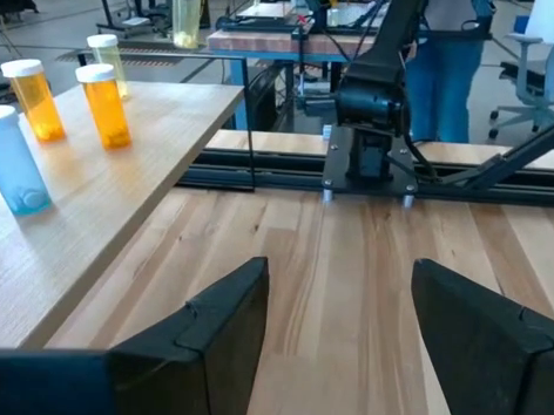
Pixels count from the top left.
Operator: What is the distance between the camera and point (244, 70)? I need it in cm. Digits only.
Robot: 150.0
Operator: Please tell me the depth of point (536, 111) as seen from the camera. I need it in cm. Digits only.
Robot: 248.3
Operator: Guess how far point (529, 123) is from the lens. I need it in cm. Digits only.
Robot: 257.3
